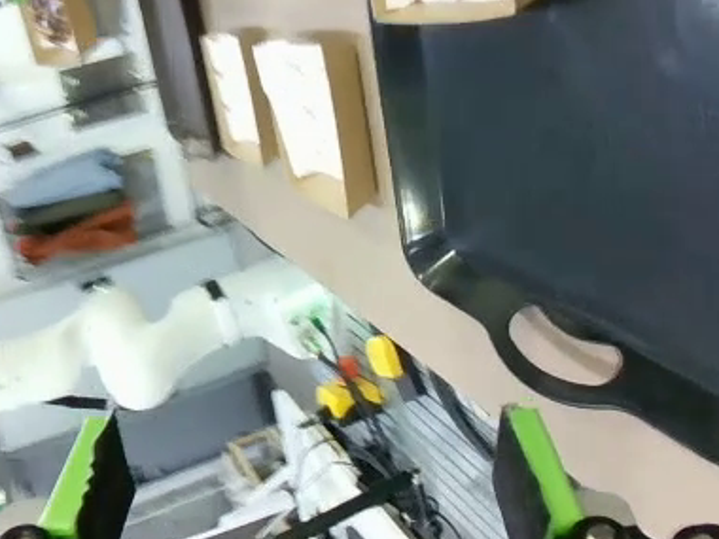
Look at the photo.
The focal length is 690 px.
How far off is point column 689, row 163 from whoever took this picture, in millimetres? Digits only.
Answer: 266
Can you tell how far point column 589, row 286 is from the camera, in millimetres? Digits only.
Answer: 353
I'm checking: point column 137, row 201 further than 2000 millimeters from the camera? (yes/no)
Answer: Yes
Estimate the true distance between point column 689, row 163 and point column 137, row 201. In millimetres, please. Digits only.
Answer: 4209
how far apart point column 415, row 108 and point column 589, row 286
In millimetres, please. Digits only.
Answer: 161
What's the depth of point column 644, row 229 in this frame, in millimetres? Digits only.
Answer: 304
